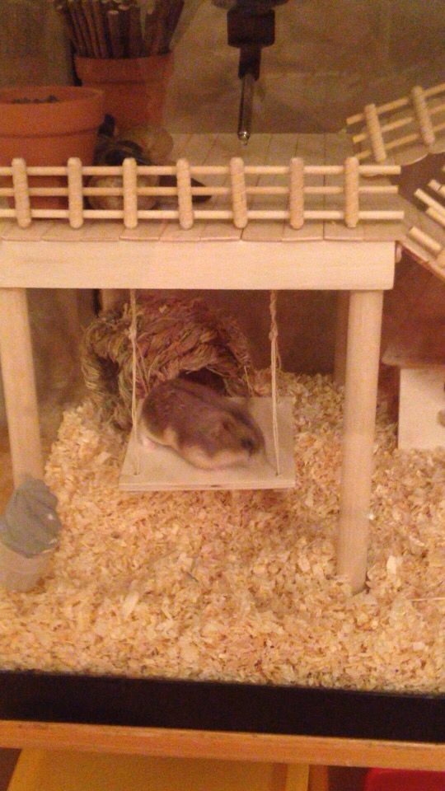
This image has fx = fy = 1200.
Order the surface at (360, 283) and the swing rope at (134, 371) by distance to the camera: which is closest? the surface at (360, 283)
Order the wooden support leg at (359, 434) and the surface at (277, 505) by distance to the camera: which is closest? the wooden support leg at (359, 434)
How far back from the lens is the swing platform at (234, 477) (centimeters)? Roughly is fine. 81 centimeters
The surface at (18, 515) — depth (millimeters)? 770 millimeters
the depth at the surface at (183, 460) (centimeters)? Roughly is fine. 84 centimeters
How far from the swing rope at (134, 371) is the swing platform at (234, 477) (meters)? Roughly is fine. 0.11 meters
